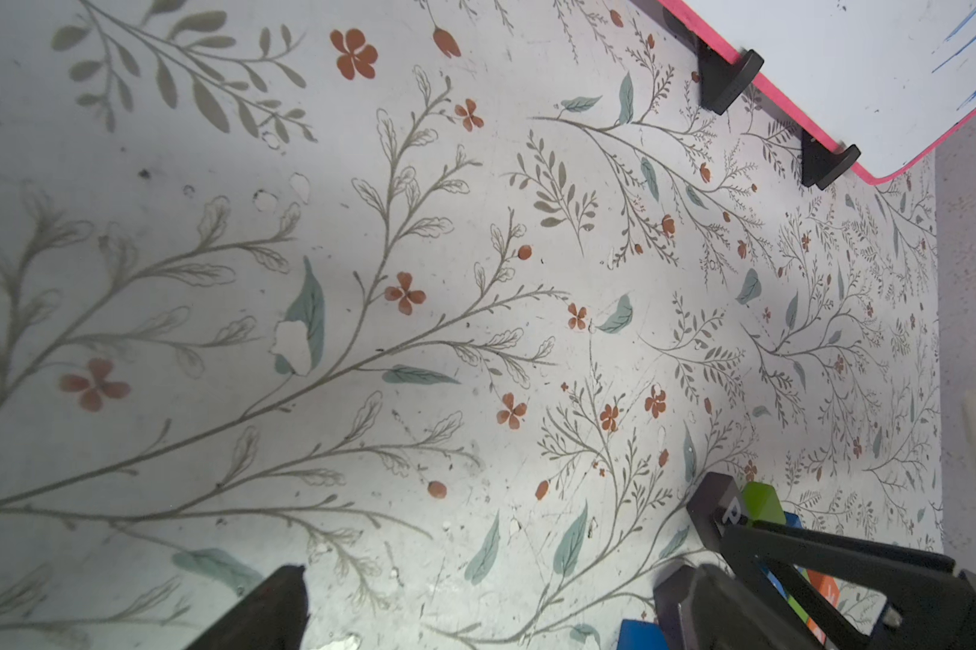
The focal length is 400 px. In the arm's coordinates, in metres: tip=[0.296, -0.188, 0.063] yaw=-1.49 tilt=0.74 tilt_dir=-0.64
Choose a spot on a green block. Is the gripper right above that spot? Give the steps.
Green block: at (759, 494)
Spot straight below the gripper: (425, 512)
Gap right in the image: about 0.218 m
Gap up in the image: about -0.022 m (measured parallel to the ground, though from here the point appears above the landing spot)
Image right, in the arm's axes = (cos(yaw), sin(yaw)) = (cos(-1.49), sin(-1.49)) = (0.081, -0.997)
Image up, in the arm's axes = (-sin(yaw), cos(yaw)) = (0.997, 0.081)
Move = gap right * image right + gap up * image up = 0.218 * (0.081, -0.997) + (-0.022) * (0.997, 0.081) = (-0.004, -0.219) m
Target = tip + move = (0.296, -0.188) + (-0.004, -0.219) = (0.292, -0.407) m
Length of the move = sqrt((-0.004)^2 + (-0.219)^2) = 0.219 m
Lined up (within 0.02 m)? 0.219 >= 0.02, so no
